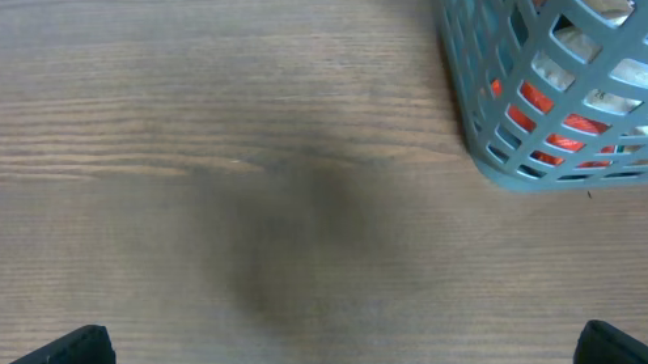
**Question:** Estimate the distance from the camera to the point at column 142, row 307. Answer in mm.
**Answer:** 297 millimeters

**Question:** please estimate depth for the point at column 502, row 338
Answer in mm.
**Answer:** 291 millimeters

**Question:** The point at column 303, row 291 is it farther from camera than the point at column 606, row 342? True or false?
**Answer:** true

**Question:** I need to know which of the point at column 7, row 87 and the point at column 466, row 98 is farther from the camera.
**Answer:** the point at column 7, row 87

